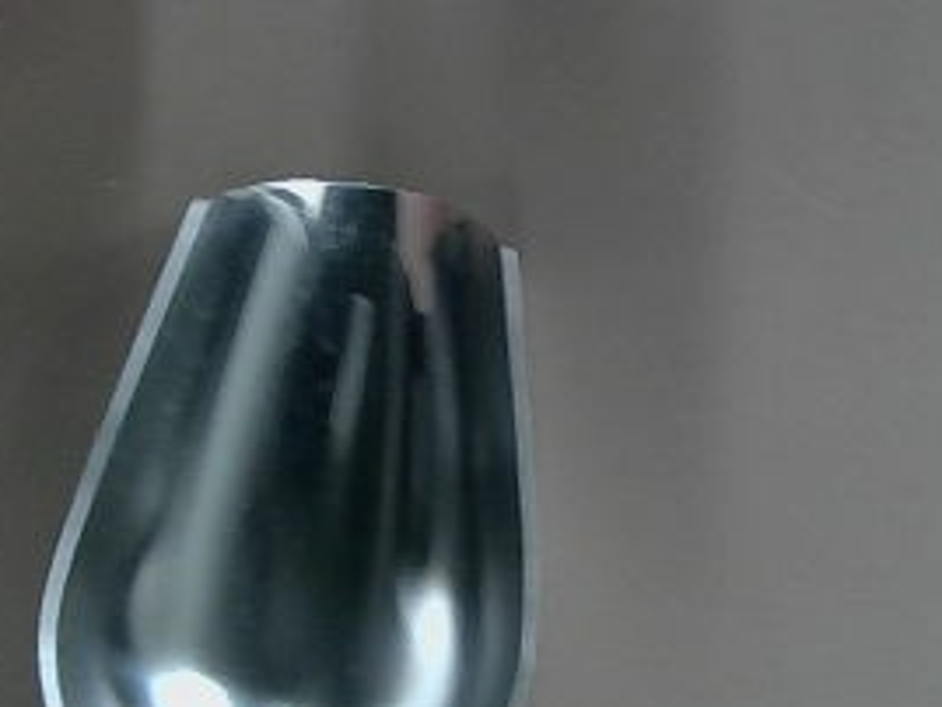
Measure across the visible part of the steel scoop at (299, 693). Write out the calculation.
True size: about 9.5 cm
Endpoints: (43, 693), (520, 693)
Apparent size = 520 - 43 = 477 px
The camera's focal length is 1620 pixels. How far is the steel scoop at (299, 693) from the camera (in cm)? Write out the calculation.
Distance from the camera = focal length * true size / apparent size = 1620 * 9.5 / 477 = 32.3 cm
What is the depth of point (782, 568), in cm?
36.0
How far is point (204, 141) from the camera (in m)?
0.37
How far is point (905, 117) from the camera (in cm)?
36.3
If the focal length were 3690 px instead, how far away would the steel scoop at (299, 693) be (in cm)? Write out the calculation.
Distance from the camera = focal length * true size / apparent size = 3690 * 9.5 / 477 = 73.5 cm
